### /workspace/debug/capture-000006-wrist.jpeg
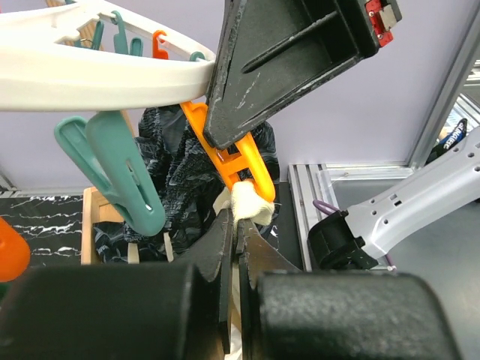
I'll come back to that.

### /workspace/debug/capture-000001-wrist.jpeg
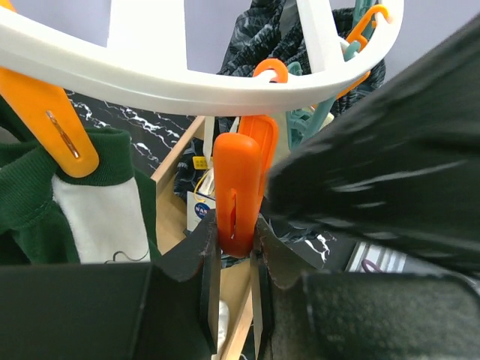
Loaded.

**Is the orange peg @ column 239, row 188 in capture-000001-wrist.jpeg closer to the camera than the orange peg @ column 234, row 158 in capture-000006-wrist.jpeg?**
Yep.

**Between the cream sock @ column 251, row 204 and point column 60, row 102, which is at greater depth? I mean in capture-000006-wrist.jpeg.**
The cream sock @ column 251, row 204.

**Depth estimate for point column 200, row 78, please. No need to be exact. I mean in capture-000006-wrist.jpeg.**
Around 13 cm.

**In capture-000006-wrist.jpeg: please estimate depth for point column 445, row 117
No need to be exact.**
Around 59 cm.

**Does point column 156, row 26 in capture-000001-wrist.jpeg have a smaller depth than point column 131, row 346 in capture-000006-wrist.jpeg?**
Nope.

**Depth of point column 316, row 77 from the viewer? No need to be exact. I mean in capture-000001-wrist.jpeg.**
Around 11 cm.

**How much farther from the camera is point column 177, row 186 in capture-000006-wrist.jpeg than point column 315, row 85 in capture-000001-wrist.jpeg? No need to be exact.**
17 cm.

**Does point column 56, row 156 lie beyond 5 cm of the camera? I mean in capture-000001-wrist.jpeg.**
Yep.

